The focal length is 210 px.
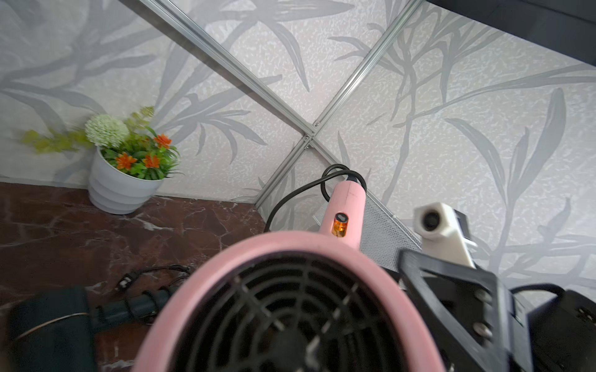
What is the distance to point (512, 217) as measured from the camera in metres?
0.543

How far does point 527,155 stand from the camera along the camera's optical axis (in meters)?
0.545

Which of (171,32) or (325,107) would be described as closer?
(171,32)

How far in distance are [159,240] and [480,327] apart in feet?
1.814

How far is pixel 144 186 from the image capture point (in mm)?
424

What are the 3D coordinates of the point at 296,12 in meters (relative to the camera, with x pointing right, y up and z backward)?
(0.000, 0.399, -0.514)

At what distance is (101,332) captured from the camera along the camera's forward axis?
30.7cm

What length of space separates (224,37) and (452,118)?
66.9cm

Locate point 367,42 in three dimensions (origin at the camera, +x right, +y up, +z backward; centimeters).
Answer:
(24.6, 46.5, -72.5)

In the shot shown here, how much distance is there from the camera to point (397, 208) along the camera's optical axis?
681 mm

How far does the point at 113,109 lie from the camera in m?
0.419

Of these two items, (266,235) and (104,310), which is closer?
(266,235)

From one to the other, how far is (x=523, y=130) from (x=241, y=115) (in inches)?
30.39

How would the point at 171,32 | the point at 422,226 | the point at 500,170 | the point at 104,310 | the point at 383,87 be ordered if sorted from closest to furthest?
the point at 422,226
the point at 104,310
the point at 171,32
the point at 500,170
the point at 383,87

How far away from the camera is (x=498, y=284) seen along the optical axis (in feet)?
0.465

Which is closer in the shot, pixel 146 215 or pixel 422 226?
pixel 422 226

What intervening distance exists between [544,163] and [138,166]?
94.2 centimetres

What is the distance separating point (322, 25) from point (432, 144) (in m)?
0.469

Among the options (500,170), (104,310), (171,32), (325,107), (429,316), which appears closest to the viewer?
(429,316)

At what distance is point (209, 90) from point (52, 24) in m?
0.252

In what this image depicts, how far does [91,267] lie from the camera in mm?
354

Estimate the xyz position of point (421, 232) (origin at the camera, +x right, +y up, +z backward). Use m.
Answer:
(0.131, -0.047, -0.220)

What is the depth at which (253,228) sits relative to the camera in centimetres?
77.3
